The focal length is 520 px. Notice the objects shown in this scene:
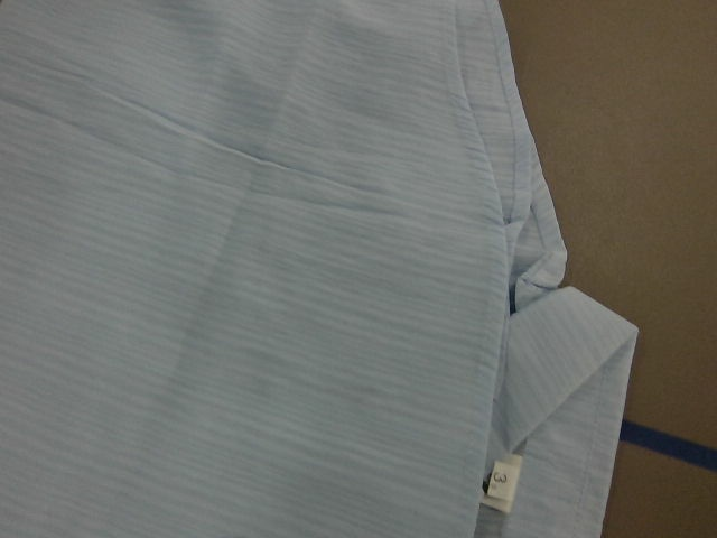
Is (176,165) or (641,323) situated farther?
(176,165)

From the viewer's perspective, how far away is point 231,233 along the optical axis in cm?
26.9

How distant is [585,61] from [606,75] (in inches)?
0.58

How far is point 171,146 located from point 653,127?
0.877 feet

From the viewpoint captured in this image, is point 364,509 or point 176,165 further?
point 176,165

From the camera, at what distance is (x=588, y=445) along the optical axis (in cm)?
24.0

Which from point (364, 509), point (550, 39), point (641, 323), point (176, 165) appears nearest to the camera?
point (364, 509)

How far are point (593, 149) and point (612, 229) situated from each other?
1.83 inches

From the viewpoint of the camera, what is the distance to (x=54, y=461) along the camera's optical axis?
0.24m

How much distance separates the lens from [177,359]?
0.25 metres

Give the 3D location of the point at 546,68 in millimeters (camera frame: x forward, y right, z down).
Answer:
(299, 107, -115)

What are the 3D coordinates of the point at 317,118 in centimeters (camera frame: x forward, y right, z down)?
(29.1, -2.4, -8.4)

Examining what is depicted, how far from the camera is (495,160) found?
28.0 cm

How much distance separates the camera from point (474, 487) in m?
0.23

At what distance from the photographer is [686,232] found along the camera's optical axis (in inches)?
10.65

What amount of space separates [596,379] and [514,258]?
2.74 inches

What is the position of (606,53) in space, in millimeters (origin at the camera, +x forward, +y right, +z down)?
(302, 144, -125)

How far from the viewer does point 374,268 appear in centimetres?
26.4

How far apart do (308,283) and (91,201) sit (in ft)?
0.41

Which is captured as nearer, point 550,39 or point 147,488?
point 147,488

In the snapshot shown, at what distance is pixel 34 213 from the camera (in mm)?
275

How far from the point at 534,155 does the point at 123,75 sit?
0.780 ft

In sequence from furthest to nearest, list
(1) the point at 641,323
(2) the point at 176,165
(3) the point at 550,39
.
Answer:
(3) the point at 550,39, (2) the point at 176,165, (1) the point at 641,323
